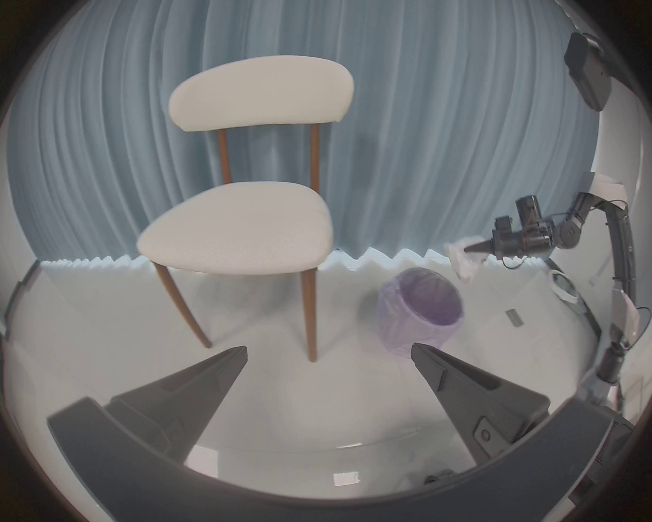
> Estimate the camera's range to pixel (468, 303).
Roughly 74.9 centimeters.
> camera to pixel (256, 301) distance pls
Around 72.0 centimeters.
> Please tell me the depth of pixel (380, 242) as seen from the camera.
Somewhere near 90.5 centimeters.
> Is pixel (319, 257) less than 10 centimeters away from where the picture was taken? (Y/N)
N.
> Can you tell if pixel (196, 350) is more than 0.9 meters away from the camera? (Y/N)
N.
